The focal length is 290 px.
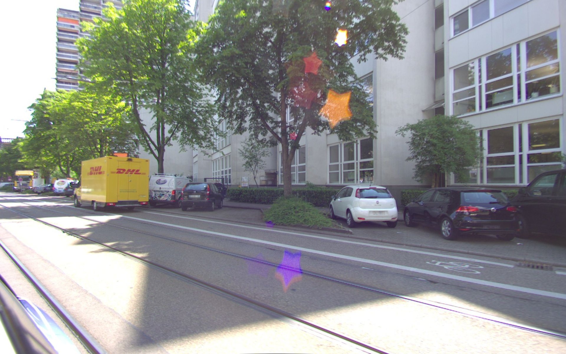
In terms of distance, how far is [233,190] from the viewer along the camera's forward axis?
23.7 m

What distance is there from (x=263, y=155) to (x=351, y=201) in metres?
18.4

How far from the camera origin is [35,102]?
1503 inches

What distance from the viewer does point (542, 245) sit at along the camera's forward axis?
7186 mm

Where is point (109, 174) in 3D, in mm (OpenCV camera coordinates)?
(-8482, -67, 14716)

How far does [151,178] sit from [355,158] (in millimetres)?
12824

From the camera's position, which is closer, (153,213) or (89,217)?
(89,217)

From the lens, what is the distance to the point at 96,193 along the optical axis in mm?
15489

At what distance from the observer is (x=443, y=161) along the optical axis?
43.3 ft

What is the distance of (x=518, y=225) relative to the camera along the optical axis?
283 inches

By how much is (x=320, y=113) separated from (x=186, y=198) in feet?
27.5

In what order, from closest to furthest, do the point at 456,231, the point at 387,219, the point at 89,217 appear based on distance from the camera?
the point at 456,231 → the point at 387,219 → the point at 89,217

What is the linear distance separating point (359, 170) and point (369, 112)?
755 cm

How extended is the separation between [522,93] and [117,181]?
19.9m

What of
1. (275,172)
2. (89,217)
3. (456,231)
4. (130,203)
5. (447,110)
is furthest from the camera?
(275,172)

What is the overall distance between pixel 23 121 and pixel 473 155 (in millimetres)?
45125

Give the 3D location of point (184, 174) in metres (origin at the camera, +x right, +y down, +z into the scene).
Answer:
(-13.61, -0.26, 42.56)

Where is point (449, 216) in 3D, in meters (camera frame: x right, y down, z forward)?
(4.89, 1.12, 8.41)

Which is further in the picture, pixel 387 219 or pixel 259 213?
pixel 259 213

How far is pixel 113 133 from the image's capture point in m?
29.0

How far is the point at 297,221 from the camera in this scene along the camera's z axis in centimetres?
1028

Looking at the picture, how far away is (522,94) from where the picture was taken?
1364 centimetres

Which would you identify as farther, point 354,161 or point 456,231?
point 354,161
